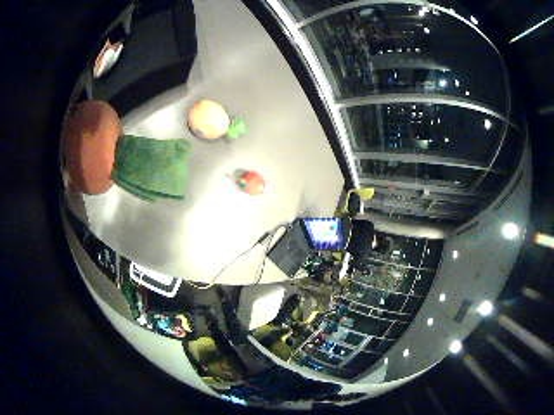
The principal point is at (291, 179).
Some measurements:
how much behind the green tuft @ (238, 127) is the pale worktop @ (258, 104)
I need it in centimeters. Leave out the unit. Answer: 10.3
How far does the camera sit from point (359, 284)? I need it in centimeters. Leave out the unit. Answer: 352.1
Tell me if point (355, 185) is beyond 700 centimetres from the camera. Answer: No
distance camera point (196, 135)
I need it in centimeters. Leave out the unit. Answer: 28.9
